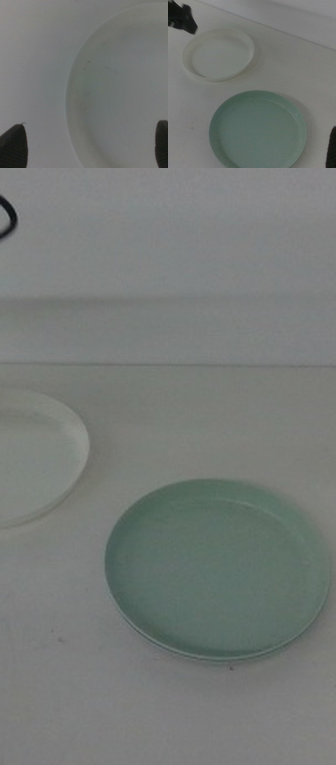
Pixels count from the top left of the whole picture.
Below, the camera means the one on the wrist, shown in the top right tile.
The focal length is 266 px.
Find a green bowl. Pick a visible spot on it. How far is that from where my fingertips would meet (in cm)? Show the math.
Where the fingertips would meet: at (245, 149), depth ≈ 11.9 cm
Green bowl: at (257, 132), depth ≈ 52.5 cm
Ahead = object depth − fingertip depth = 52.5 − 11.9 = 40.6 cm
Right of the fingertips ≈ 5.0 cm
Down from the fingertips ≈ 7.6 cm
Total distance = √(ahead² + right² + down²) = √(40.6² + 5.0² + 7.6²) = 41.6 cm
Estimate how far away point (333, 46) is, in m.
0.648
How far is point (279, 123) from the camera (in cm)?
53.4
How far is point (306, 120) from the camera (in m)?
0.537
